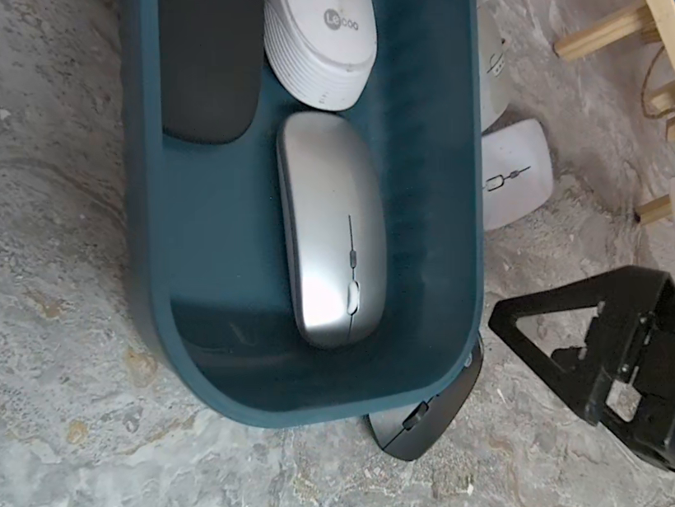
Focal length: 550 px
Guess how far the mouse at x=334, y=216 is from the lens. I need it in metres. 0.266 metres
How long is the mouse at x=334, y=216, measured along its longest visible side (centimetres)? 10.8 centimetres
